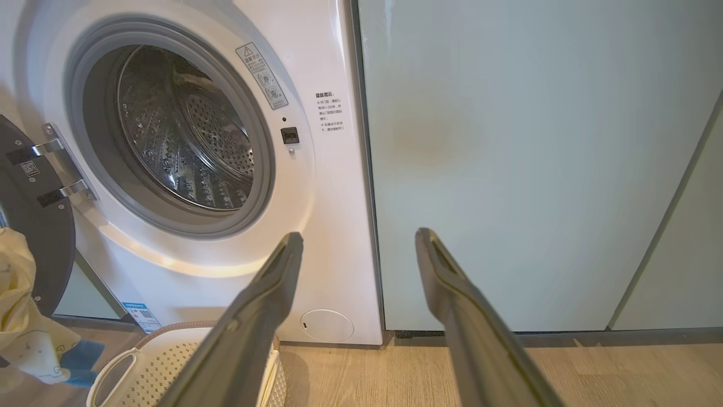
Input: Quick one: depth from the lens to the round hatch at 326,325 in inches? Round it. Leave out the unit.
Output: 22
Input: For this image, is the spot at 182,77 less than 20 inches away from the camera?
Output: No.
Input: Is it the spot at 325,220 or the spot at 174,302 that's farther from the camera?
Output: spot at 174,302
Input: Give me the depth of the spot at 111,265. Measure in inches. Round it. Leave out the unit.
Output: 22
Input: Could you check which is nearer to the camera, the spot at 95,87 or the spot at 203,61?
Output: spot at 203,61
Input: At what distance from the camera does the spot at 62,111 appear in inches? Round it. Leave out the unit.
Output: 16
